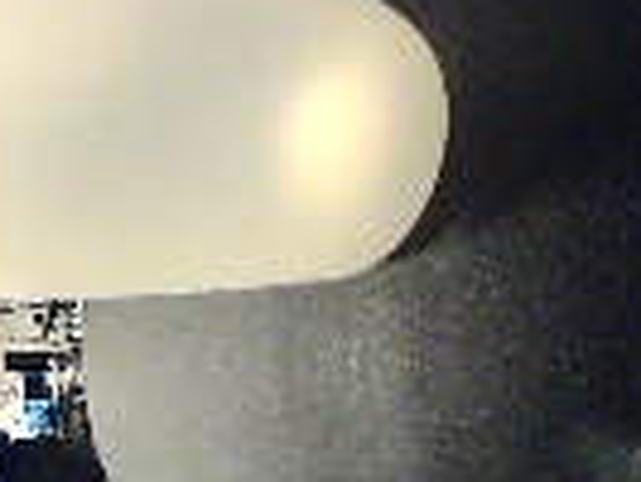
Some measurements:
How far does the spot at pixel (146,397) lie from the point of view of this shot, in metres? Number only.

0.27

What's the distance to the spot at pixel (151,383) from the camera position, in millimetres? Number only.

262

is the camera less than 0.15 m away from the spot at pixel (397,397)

Yes.

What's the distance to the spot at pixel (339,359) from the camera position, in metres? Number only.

0.11

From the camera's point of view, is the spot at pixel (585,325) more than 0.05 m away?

Yes.

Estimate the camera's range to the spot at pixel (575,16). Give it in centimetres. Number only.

6

